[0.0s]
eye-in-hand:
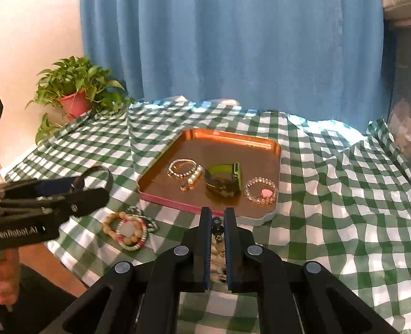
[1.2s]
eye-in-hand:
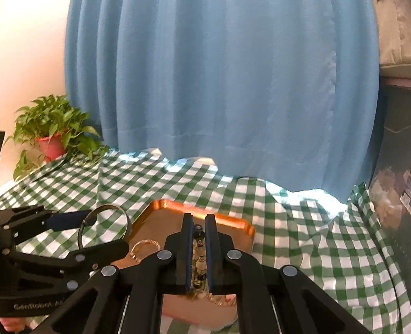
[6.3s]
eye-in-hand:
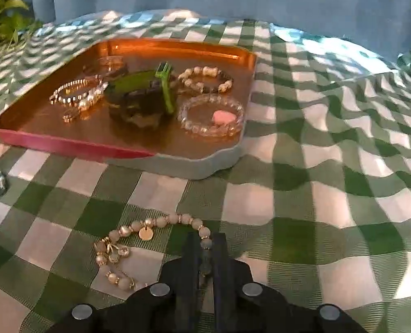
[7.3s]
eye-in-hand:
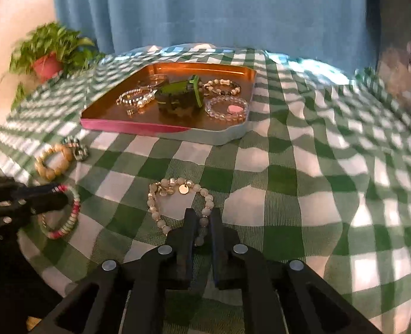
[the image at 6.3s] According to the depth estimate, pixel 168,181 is 16.2 centimetres from the camera.
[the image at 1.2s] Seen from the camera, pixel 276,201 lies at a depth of 46.4 centimetres.
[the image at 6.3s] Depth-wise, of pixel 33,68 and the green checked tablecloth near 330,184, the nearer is the green checked tablecloth near 330,184.
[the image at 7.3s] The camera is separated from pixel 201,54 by 48.1 centimetres.
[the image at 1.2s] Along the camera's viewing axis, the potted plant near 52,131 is 43.9 centimetres out.
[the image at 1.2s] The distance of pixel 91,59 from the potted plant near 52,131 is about 35.8 centimetres.
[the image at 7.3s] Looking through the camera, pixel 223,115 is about 21.4 centimetres away.
